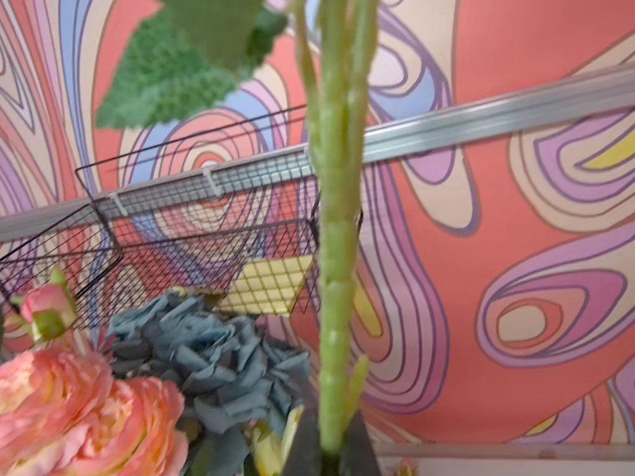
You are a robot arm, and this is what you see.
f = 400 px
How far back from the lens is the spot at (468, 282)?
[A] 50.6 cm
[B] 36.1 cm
A
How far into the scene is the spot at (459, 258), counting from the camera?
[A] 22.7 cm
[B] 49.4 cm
B
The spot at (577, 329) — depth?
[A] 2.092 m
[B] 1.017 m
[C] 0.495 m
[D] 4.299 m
C
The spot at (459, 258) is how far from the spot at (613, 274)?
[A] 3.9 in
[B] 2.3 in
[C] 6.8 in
C
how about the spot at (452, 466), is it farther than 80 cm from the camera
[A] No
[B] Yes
A
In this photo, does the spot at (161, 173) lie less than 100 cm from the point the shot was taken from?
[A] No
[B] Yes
B
